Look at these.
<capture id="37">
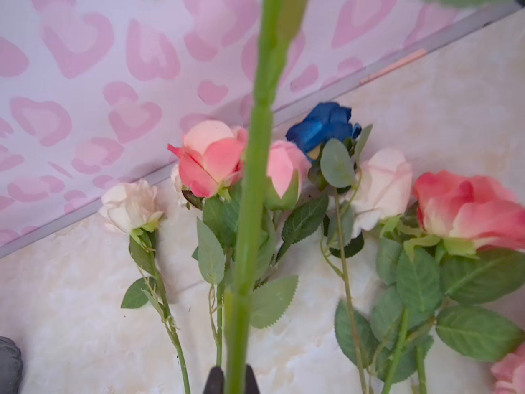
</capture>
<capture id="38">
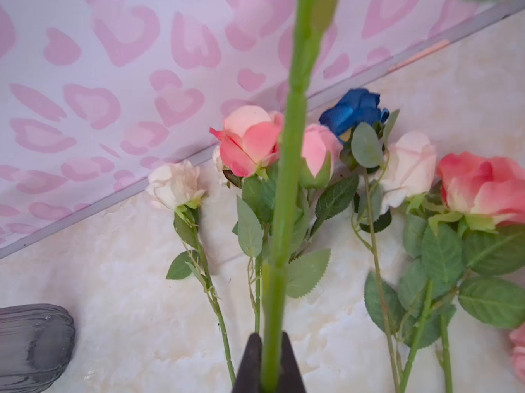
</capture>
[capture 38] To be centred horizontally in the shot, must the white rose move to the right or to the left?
right
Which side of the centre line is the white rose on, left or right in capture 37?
left
